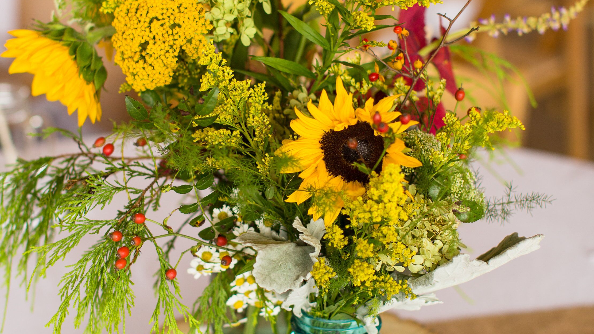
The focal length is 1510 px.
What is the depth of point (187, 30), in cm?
127.4
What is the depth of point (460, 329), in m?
1.73
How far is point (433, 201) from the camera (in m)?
1.29
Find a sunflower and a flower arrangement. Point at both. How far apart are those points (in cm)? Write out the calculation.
Sunflower: pixel (342, 148), depth ≈ 124.8 cm
Flower arrangement: pixel (247, 96), depth ≈ 130.1 cm
Gap across the image ≈ 9.1 cm
Depth gap = 130.1 - 124.8 = 5.3 cm
Total distance = sqrt(gap across the image^2 + depth gap^2) = sqrt(9.1^2 + 5.3^2) = 10.5 cm
